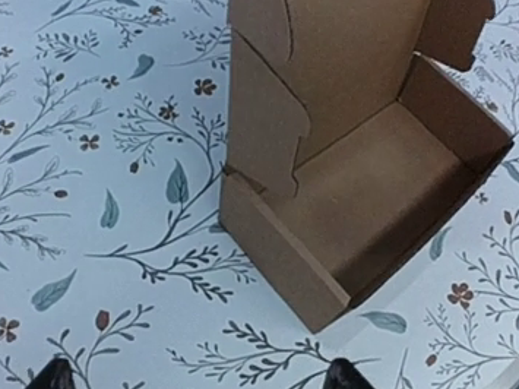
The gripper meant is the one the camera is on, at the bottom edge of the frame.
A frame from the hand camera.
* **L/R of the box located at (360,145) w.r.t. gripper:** Right.
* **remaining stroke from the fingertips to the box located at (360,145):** 240 millimeters.
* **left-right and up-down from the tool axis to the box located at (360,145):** Right by 112 millimeters, down by 65 millimeters.
